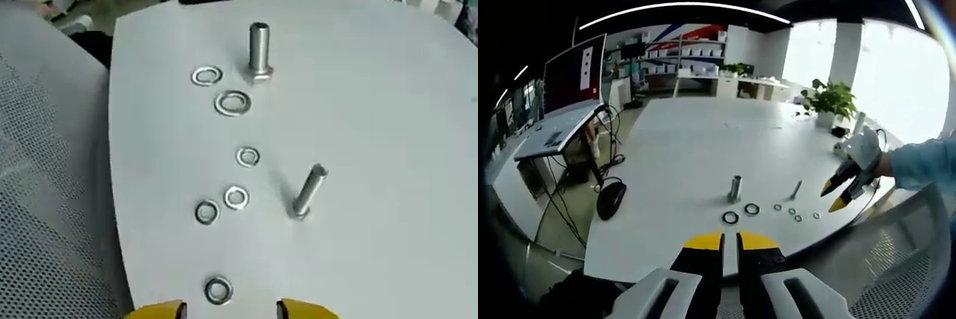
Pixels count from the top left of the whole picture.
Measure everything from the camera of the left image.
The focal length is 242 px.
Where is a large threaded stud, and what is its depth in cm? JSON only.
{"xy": [260, 50], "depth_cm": 20.4}
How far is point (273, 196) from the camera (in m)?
0.184
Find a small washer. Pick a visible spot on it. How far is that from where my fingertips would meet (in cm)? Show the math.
Where the fingertips would meet: at (240, 293), depth ≈ 12.8 cm
Small washer: at (218, 291), depth ≈ 15.9 cm
Forward = object depth - fingertip depth = 15.9 - 12.8 = 3.1 cm
Right of the fingertips ≈ -1.3 cm
Down from the fingertips ≈ 1.1 cm
Distance = sqrt(forward^2 + right^2 + down^2) = sqrt(3.1^2 + (-1.3)^2 + 1.1^2) = 3.5 cm
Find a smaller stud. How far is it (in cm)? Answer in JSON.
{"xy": [306, 192], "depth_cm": 14.2}
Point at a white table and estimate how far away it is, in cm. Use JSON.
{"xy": [407, 127], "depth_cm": 20.4}
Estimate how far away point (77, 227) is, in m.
0.193
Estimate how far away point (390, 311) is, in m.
0.136
